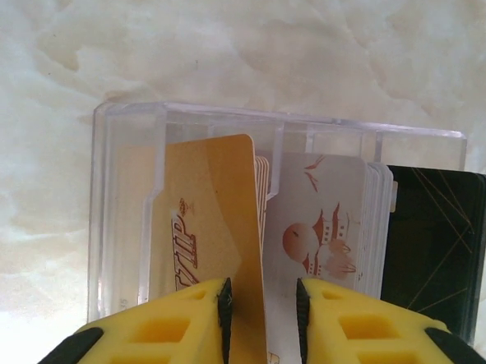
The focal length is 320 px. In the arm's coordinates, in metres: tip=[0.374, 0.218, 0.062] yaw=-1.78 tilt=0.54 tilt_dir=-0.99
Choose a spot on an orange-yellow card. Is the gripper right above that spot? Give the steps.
Orange-yellow card: pixel (205, 233)
Going straight down, the gripper lands at: (265, 294)
Gap right in the image ~ -0.016 m
Gap up in the image ~ 0.017 m
Image right, in the arm's axes = (cos(yaw), sin(yaw)) = (cos(-1.78), sin(-1.78)) = (-0.208, -0.978)
Image up, in the arm's axes = (-sin(yaw), cos(yaw)) = (0.978, -0.208)
Move = gap right * image right + gap up * image up = -0.016 * (-0.208, -0.978) + 0.017 * (0.978, -0.208) = (0.020, 0.012) m
Target = tip + move = (0.374, 0.218) + (0.020, 0.012) = (0.394, 0.230) m
Length of the move = sqrt(0.020**2 + 0.012**2) = 0.023 m
Lined up (within 0.02 m)? 0.023 >= 0.02, so no
